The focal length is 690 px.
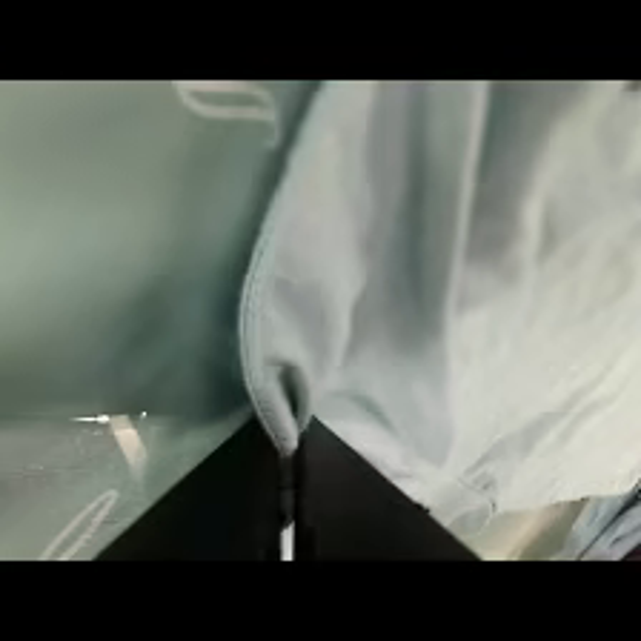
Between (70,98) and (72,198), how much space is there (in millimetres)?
17

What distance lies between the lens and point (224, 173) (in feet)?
0.417

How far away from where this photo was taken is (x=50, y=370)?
0.421 ft

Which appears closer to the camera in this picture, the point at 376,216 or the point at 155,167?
the point at 155,167

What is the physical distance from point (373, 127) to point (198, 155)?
4.3cm

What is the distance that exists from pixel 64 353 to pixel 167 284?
0.023 m

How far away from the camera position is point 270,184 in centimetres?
13.5

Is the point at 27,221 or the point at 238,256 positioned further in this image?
the point at 238,256

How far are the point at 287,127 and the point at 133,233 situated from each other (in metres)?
0.035

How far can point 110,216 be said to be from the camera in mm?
118

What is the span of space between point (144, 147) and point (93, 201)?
0.041 ft

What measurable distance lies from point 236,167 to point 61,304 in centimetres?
4.0

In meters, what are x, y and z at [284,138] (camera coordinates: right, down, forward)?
(-0.003, -0.037, 0.131)

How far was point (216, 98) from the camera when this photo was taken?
0.117 metres

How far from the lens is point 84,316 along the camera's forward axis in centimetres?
12.6

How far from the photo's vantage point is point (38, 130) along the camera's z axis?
10.2cm

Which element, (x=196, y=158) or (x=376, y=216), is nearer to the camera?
(x=196, y=158)

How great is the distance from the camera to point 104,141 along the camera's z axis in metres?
0.109

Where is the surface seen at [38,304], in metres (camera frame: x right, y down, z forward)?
(-0.045, -0.005, 0.119)

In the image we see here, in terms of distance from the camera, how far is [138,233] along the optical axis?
4.84 inches

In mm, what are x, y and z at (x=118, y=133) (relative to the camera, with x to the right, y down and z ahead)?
(-29, -32, 110)
